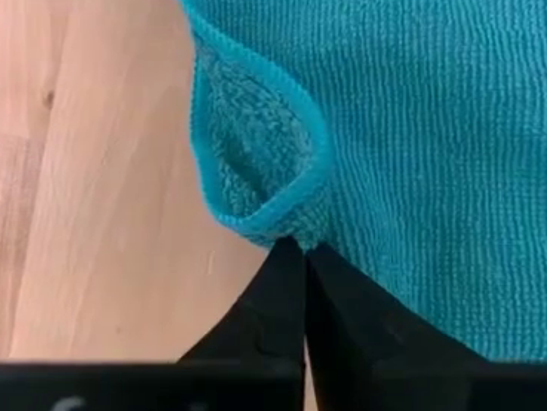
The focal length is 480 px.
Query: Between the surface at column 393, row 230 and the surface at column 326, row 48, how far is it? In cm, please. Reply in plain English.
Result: Straight-line distance, the surface at column 326, row 48 to the surface at column 393, row 230: 5.0cm.
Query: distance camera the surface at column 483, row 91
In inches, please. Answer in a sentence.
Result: The distance from the camera to the surface at column 483, row 91 is 4.5in.
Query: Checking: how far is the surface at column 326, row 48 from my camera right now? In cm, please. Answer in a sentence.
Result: In this image, the depth of the surface at column 326, row 48 is roughly 12.3cm.
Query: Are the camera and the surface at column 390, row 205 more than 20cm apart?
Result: No
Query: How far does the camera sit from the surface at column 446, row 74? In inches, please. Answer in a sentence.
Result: The estimated depth of the surface at column 446, row 74 from the camera is 4.6in.
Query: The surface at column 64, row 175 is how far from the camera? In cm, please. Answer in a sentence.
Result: In this image, the depth of the surface at column 64, row 175 is roughly 15.3cm.
